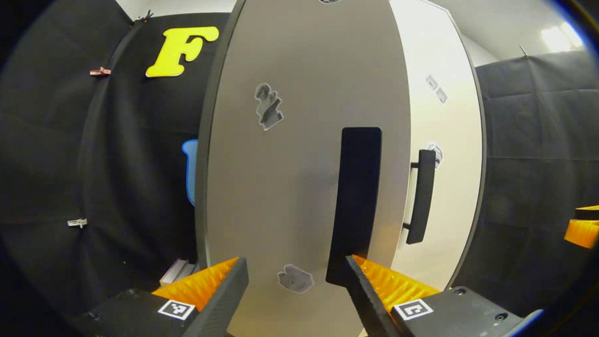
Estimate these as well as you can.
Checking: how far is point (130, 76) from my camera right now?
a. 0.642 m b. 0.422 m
a.
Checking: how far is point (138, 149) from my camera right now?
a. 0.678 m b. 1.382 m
a.
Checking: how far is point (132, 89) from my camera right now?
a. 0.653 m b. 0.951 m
a.
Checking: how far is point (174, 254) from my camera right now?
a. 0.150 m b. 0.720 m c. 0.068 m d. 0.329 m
b.
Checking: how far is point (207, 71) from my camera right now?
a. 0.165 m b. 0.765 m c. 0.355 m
b.
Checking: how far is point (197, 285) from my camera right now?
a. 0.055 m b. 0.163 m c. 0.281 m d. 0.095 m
d.
